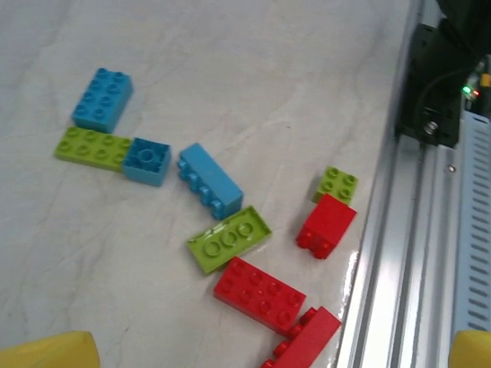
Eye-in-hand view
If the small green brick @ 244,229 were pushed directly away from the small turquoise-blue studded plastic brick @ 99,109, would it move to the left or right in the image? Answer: Right
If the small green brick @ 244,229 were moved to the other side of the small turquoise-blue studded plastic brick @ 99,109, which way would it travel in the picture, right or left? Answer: Left
